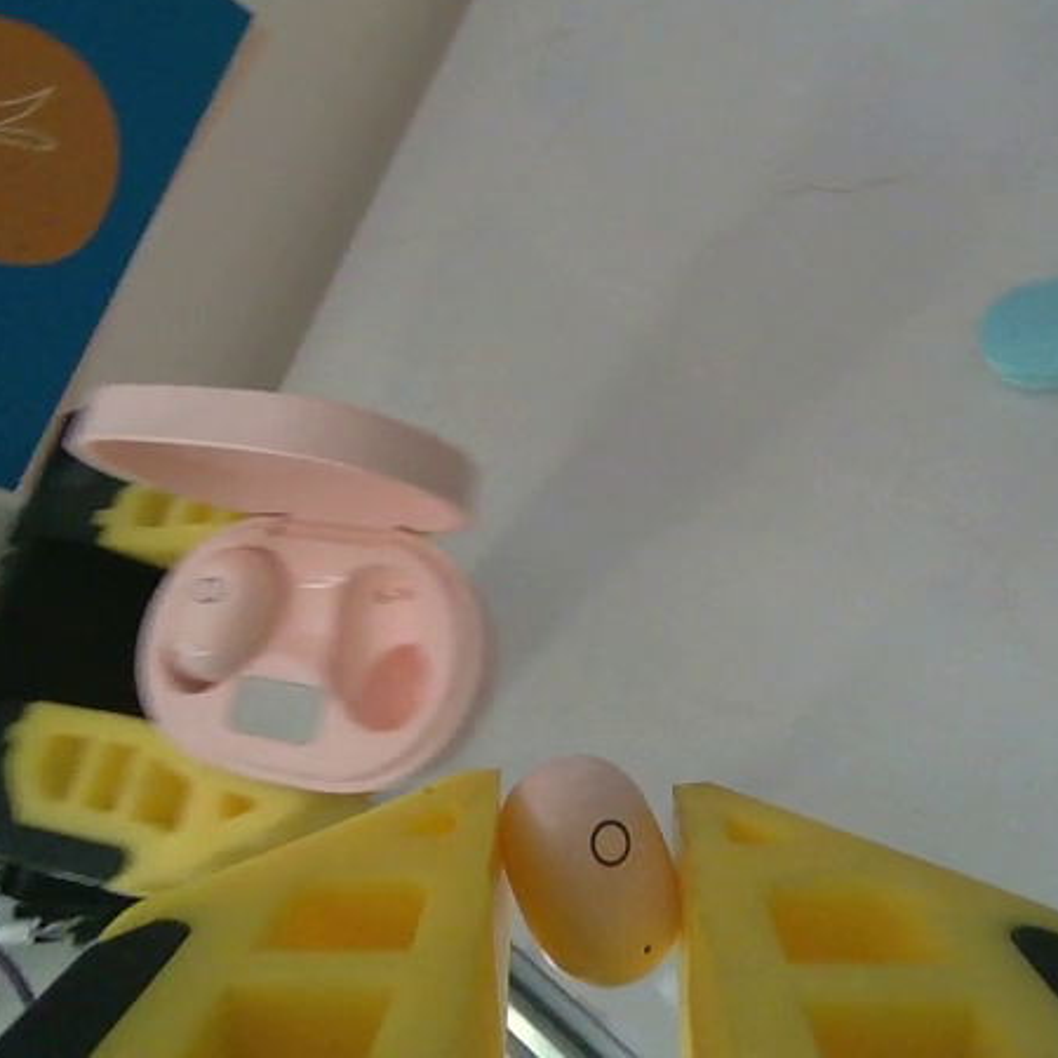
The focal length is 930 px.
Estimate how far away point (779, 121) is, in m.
0.518
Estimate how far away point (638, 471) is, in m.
0.494
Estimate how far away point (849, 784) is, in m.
0.371
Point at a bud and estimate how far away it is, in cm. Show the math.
Position in the image: (591, 866)
Opposite edges: (548, 762), (636, 982)
Span in pixels = √((636 - 548)² + (982 - 762)²) = 237 px
Physical span ≈ 2.1 cm
Depth = focal length × physical span / span in pixels = 930 × 2.1 / 237 = 8.2 cm
